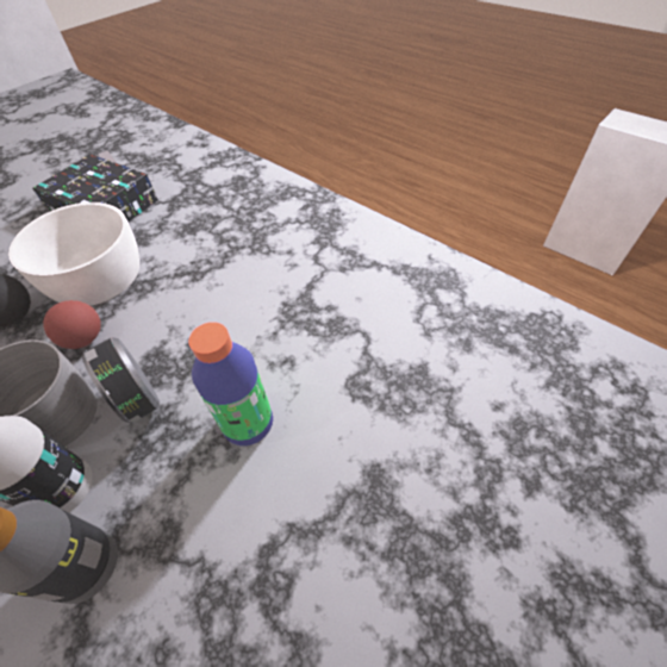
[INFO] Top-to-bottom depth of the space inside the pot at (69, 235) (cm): 6.4 cm
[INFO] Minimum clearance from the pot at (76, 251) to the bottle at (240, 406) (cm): 23.5 cm
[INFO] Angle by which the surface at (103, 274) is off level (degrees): 86°
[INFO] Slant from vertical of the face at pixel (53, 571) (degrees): 0°
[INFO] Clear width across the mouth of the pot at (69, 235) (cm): 13.3 cm
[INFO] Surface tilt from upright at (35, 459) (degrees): 0°
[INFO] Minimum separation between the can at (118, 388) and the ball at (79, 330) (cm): 5.5 cm
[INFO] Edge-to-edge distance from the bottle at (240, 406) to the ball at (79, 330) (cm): 18.7 cm
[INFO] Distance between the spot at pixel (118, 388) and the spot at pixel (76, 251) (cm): 32.8 cm
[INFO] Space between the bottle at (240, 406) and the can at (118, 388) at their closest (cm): 5.8 cm
